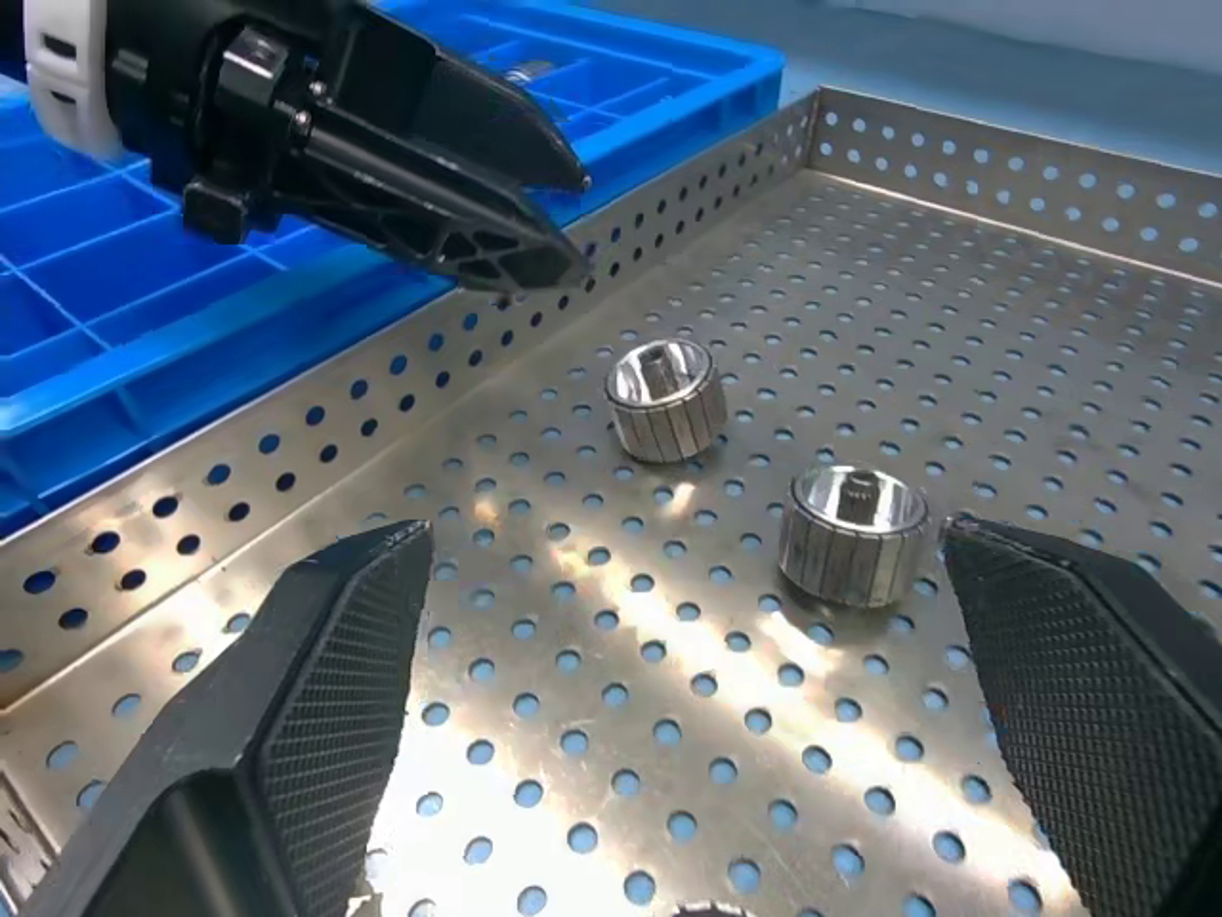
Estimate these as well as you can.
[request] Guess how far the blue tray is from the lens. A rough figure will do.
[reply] 11 in from the camera.
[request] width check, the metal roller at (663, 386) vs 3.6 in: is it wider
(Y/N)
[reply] N
